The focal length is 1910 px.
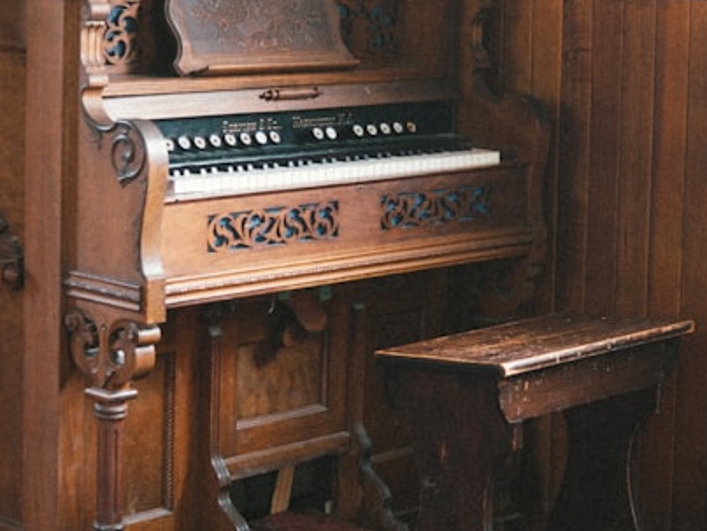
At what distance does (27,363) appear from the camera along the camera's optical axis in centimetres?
417

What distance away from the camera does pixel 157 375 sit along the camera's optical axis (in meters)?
4.34

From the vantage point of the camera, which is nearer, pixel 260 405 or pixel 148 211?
pixel 148 211

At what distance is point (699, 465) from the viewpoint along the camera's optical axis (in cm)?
472

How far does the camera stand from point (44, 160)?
406 cm

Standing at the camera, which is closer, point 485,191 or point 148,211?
point 148,211

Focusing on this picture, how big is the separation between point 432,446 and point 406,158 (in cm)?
78

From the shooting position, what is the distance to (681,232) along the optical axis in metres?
4.68

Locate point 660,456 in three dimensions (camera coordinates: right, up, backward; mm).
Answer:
(755, -470, -4802)

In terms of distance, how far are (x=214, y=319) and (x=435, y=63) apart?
0.95 m

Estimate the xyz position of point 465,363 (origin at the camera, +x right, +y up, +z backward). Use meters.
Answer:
(0.22, -0.20, -3.86)

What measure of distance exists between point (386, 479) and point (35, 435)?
108 cm

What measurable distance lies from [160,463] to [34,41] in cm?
102

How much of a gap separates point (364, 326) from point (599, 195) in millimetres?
682

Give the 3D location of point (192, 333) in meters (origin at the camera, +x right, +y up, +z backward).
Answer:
(-0.37, -0.16, -4.37)

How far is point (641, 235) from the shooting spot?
15.6 ft

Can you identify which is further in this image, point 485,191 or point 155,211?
point 485,191

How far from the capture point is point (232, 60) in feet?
14.0

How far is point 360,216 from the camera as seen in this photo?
4.28 metres

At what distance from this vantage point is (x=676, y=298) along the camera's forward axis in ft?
15.5

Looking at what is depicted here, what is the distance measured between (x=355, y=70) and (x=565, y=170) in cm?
66
